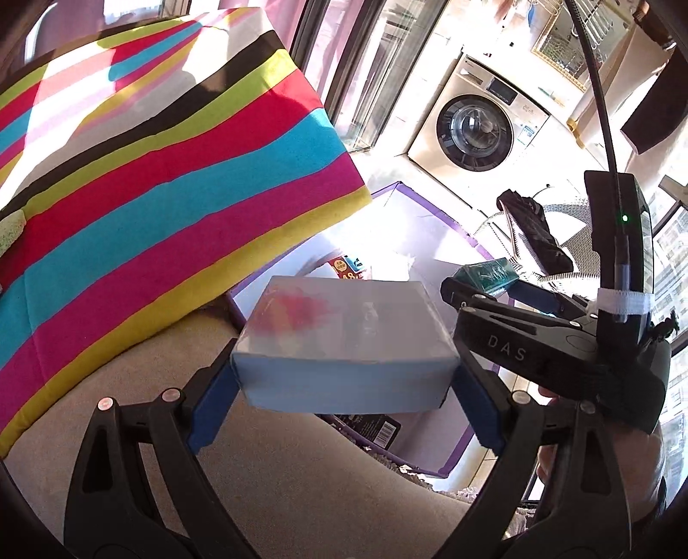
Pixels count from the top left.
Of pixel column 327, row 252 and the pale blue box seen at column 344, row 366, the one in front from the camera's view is the pale blue box seen at column 344, row 366.
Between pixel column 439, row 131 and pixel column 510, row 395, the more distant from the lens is pixel column 439, row 131.
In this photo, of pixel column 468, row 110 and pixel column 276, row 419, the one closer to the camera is pixel column 276, row 419.
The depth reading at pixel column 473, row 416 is 75 millimeters.
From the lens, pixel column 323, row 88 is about 982 millimeters away.
